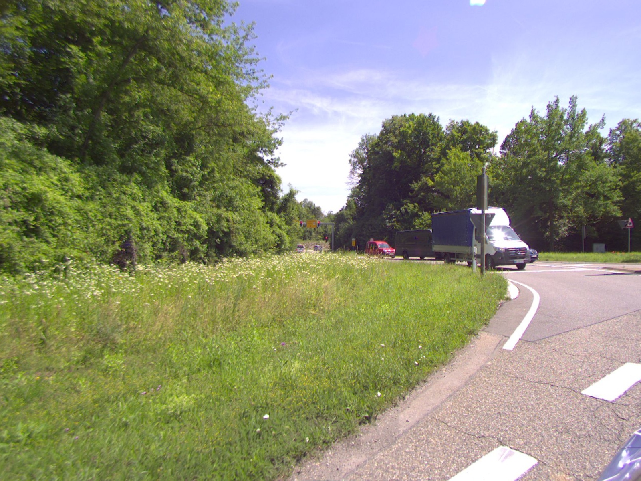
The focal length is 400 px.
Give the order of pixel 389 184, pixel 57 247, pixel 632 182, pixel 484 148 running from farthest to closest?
pixel 389 184, pixel 484 148, pixel 632 182, pixel 57 247

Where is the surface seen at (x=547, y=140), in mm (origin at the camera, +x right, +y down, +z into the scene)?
(23758, -10088, 41047)

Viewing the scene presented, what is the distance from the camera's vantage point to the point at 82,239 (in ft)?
30.1

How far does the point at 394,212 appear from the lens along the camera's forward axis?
213 ft

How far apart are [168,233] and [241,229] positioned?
17.5 feet

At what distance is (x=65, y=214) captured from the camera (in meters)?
9.52

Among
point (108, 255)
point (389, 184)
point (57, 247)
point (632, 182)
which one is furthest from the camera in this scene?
point (389, 184)

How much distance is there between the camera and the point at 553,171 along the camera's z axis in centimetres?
3967

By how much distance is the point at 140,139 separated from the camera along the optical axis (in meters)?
14.9

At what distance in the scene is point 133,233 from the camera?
1087 centimetres

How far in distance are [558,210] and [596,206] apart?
681 centimetres

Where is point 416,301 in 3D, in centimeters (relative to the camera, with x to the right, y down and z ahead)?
(216, 131, 893)

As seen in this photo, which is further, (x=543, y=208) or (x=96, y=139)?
(x=543, y=208)

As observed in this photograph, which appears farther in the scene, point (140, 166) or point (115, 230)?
point (140, 166)

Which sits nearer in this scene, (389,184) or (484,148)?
(484,148)

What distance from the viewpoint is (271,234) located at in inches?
1066

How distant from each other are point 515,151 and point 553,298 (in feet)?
174

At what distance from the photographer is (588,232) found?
4372 centimetres

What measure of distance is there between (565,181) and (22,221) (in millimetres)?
52562

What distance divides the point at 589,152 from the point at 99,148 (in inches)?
1929

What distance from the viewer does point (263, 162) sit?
25.1m

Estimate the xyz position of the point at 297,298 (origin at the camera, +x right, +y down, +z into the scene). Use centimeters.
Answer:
(-44, 108, 774)

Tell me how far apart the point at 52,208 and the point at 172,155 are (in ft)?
25.9
